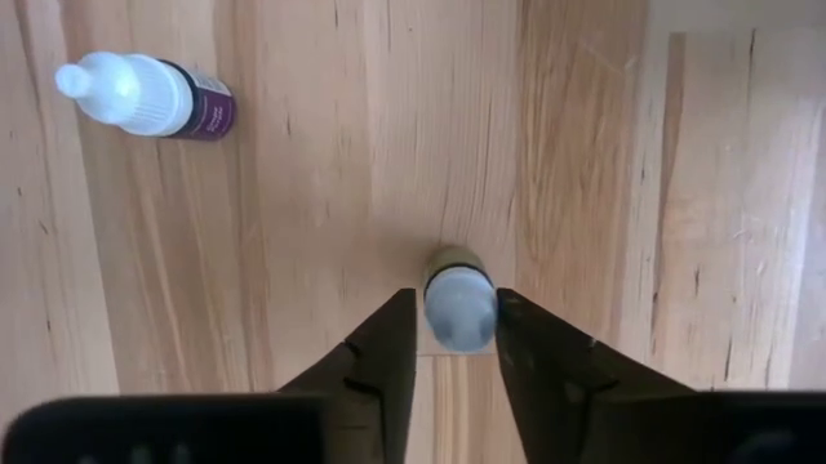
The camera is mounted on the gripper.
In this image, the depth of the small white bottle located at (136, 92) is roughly 9 centimeters.
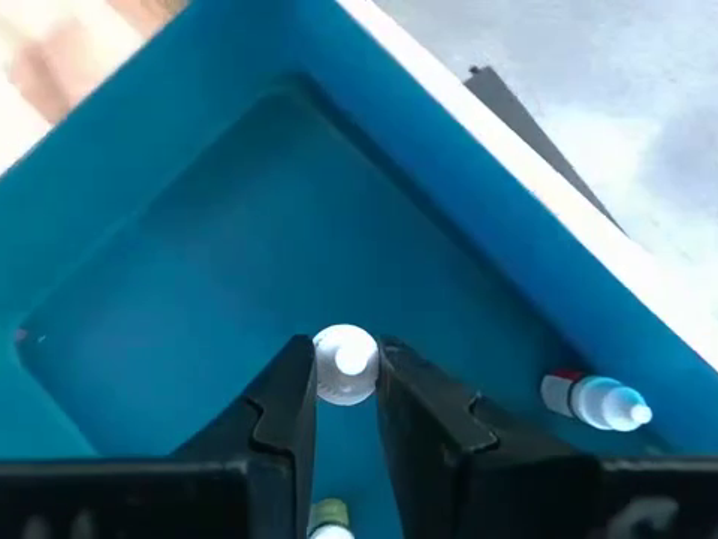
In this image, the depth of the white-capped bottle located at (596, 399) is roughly 16 centimeters.
